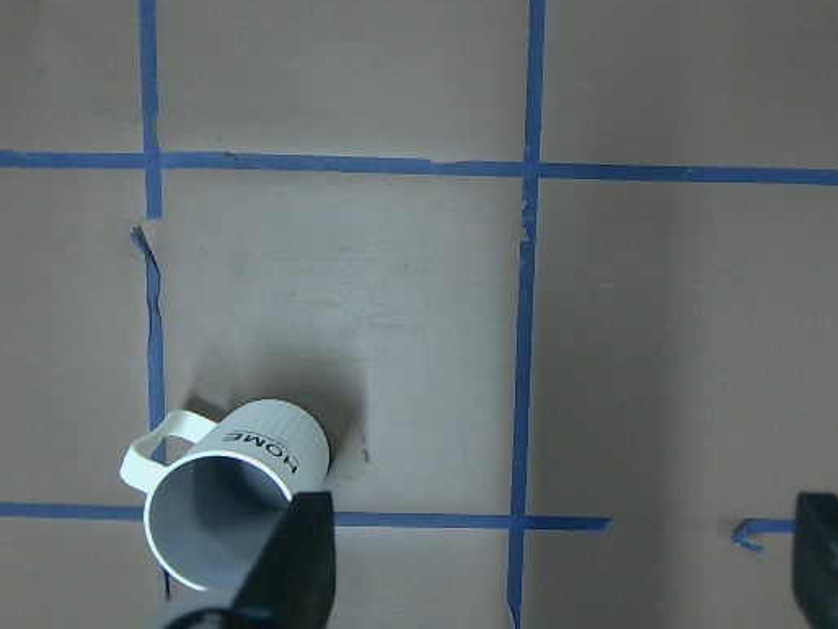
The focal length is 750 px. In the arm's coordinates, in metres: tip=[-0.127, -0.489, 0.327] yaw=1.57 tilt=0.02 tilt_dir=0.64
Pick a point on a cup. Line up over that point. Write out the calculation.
Cup: pixel (214, 505)
Going straight down, the gripper lands at: (513, 267)
Offset right in the image ≈ -0.189 m
Offset up in the image ≈ -0.143 m
Image right, in the arm's axes = (cos(yaw), sin(yaw)) = (cos(1.57), sin(1.57)) = (0.001, 1.000)
Image up, in the arm's axes = (-sin(yaw), cos(yaw)) = (-1.000, 0.001)
Move = offset right × image right + offset up × image up = -0.189 × (0.001, 1.000) + (-0.143) × (-1.000, 0.001) = (0.143, -0.189) m
Target = tip + move = (-0.127, -0.489) + (0.143, -0.189) = (0.016, -0.678) m
Length of the move = √(0.143² + (-0.189)²) = 0.237 m
Already lined up (within 0.02 m)? 0.237 ≥ 0.02, so no
